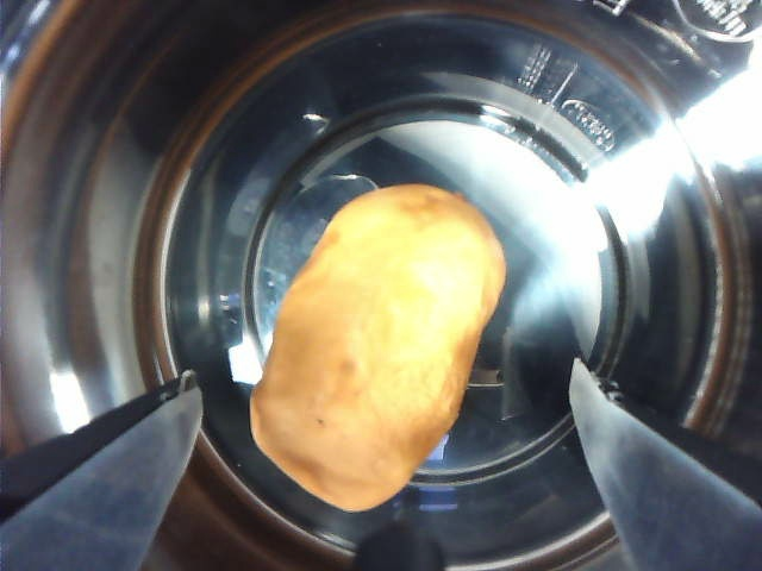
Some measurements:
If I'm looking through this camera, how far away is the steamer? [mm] Roughly 163 mm.
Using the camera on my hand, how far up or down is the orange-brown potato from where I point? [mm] 14 mm up.
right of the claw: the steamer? No.
